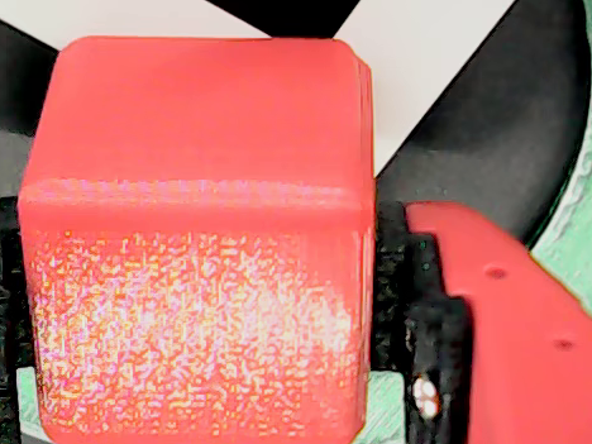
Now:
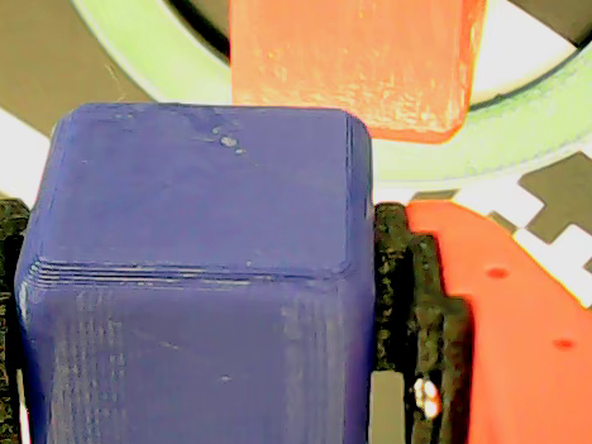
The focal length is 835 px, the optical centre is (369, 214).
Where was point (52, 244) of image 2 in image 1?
moved
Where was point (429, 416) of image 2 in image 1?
moved
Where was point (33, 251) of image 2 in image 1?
moved
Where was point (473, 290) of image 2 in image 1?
moved
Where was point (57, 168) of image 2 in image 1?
moved
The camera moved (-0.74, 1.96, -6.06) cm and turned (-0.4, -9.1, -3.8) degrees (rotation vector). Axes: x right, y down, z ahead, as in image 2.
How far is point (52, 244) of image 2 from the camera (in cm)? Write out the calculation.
Match in image 1: it moved, so can't triangulate
Depth ≈ 9.6 cm
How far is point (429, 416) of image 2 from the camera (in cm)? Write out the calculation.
Match in image 1: it moved, so can't triangulate
Depth ≈ 9.4 cm
